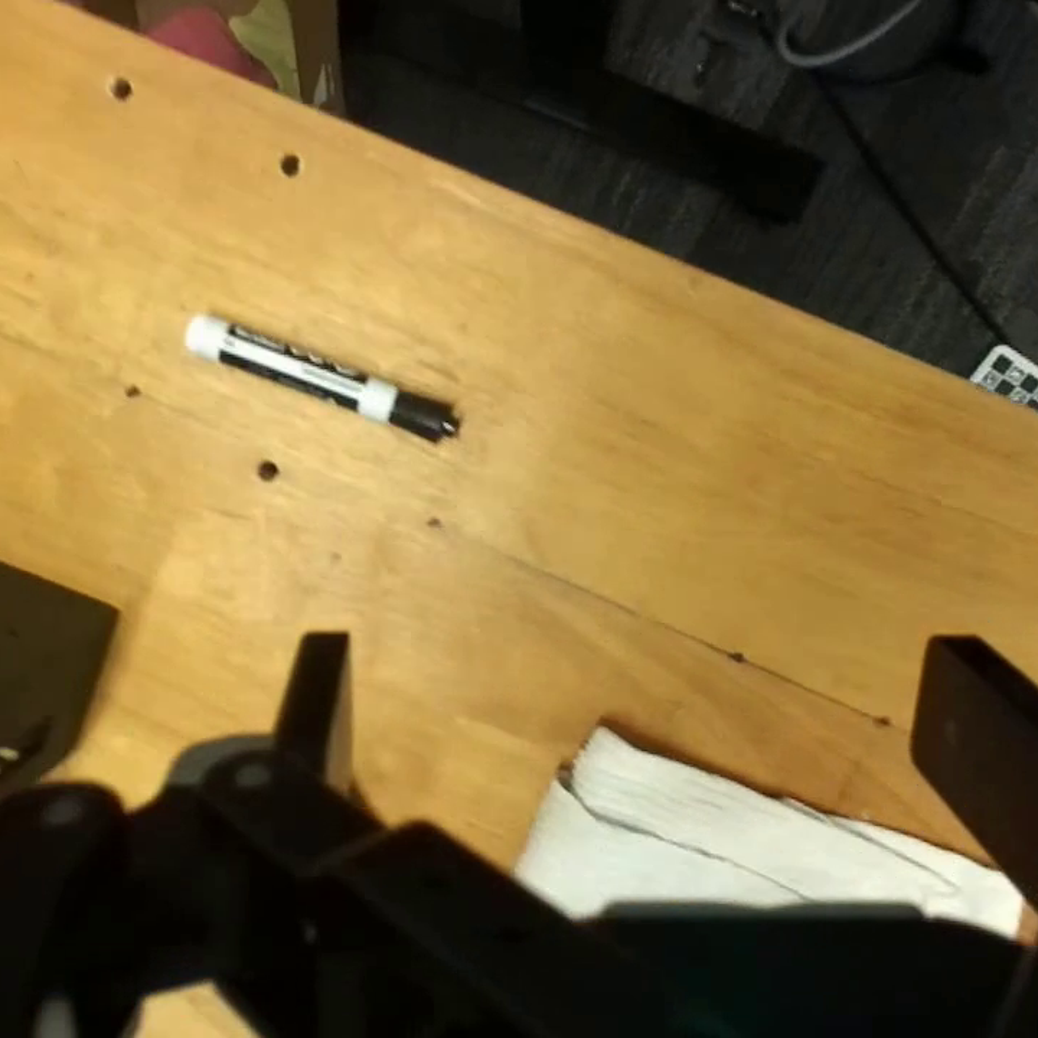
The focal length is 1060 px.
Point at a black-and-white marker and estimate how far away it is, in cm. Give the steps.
Pixel: (219, 340)
Edges: (188, 329), (457, 428)
Span in the image = √((457 - 188)² + (428 - 329)²) = 287 px
Physical span ≈ 12.1 cm
Depth = focal length · physical span / span in the image = 1060 · 12.1 / 287 = 44.7 cm
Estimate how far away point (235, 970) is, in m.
0.115
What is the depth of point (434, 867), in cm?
9.2
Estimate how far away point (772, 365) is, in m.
0.437
